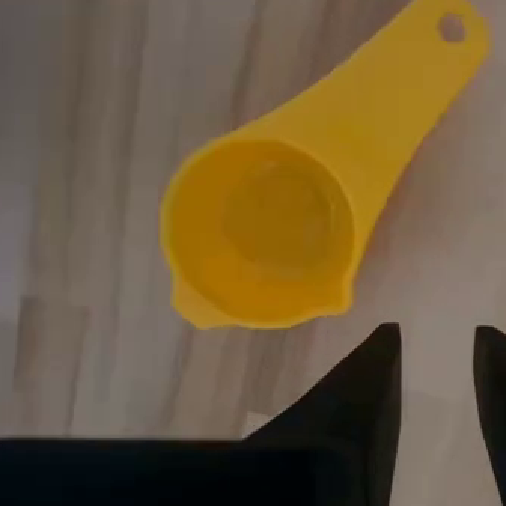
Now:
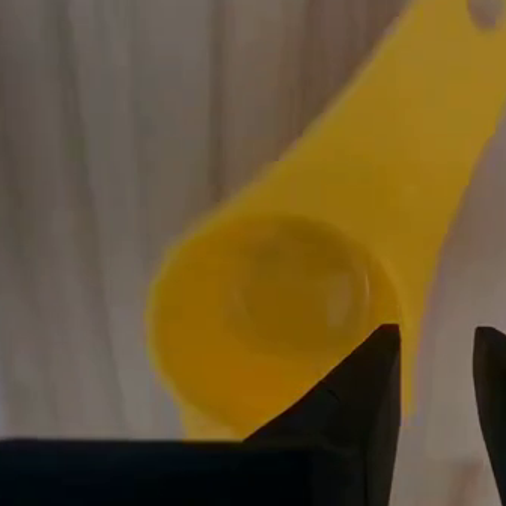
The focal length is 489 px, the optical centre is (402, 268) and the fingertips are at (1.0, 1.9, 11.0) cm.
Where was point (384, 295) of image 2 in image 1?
[345, 224]
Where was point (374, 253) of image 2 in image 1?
[343, 189]
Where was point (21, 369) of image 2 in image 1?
[46, 251]
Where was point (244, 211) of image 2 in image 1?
[254, 136]
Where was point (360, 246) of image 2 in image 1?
[335, 181]
